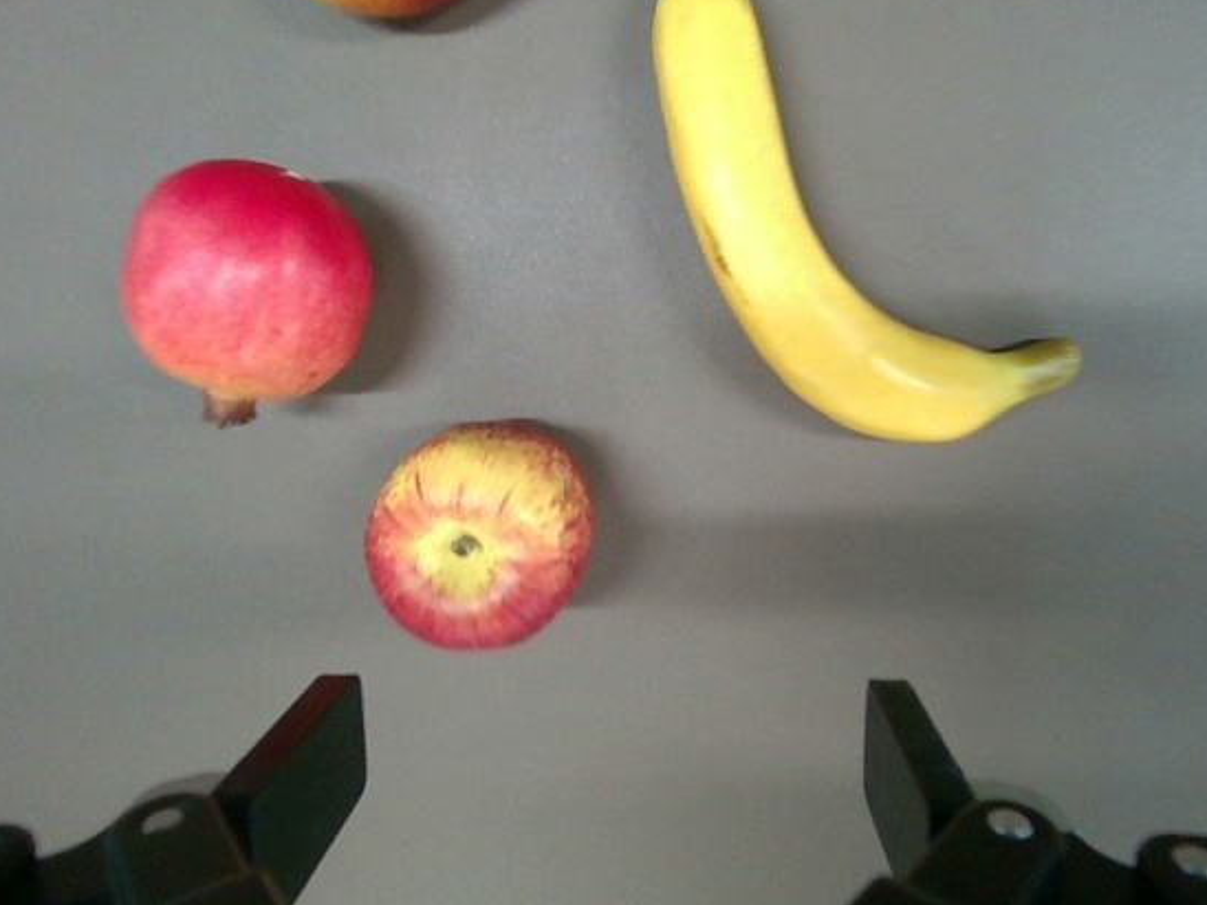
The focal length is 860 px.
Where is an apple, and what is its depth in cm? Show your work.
Position in the image: (476, 542)
Endpoints: (406, 459), (559, 611)
Span in the image = √((559 - 406)² + (611 - 459)²) = 216 px
Real span ≈ 6.8 cm
Depth = focal length · real span / span in the image = 860 · 6.8 / 216 = 27.1 cm
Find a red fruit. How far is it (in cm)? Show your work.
Position in the image: (247, 267)
Endpoints: (157, 364), (332, 196)
Span in the image = √((332 - 157)² + (364 - 196)²) = 243 px
Real span ≈ 7.5 cm
Depth = focal length · real span / span in the image = 860 · 7.5 / 243 = 26.5 cm
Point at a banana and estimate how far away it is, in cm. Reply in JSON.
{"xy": [884, 377], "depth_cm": 27.3}
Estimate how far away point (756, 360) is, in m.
0.312
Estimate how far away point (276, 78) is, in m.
0.313
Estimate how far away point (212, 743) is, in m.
0.352
